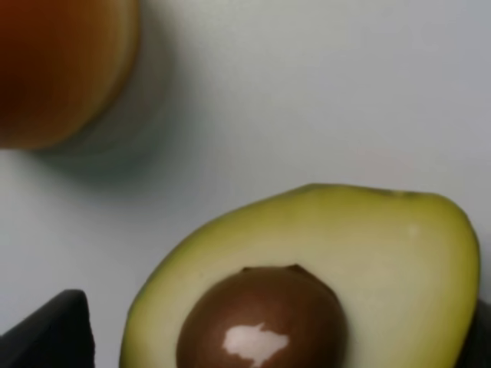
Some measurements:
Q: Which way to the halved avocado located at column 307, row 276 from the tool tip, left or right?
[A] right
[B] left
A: [A] right
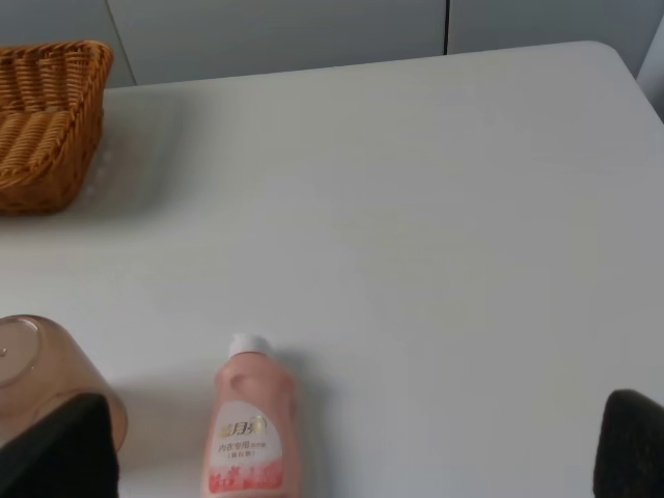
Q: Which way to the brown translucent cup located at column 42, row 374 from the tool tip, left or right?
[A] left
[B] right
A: [A] left
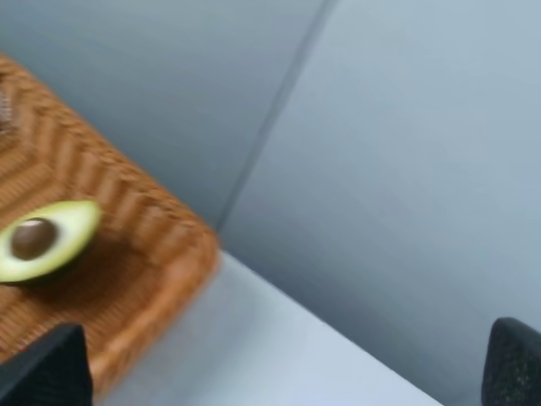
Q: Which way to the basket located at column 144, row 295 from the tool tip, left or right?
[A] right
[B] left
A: [B] left
